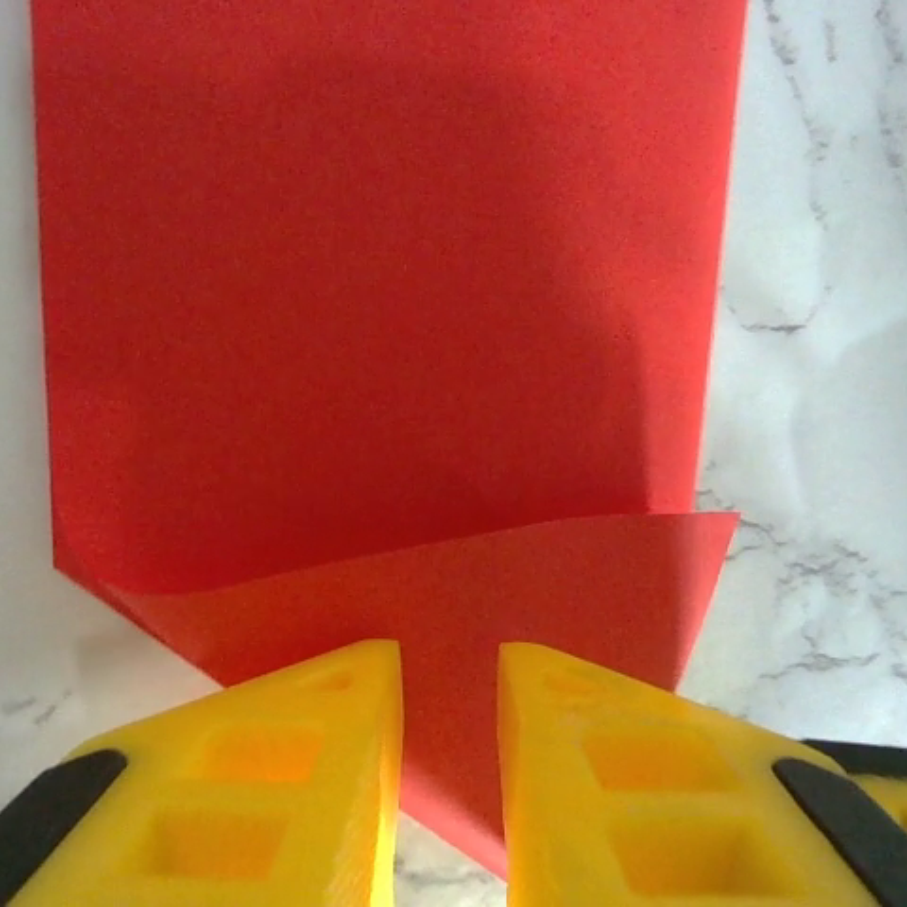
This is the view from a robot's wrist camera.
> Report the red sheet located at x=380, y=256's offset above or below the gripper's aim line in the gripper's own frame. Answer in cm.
Up 4.9 cm.
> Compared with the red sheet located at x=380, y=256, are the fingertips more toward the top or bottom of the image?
Bottom.
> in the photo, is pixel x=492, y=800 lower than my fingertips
Yes.
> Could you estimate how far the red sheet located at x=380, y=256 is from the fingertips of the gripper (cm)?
About 5.4 cm.
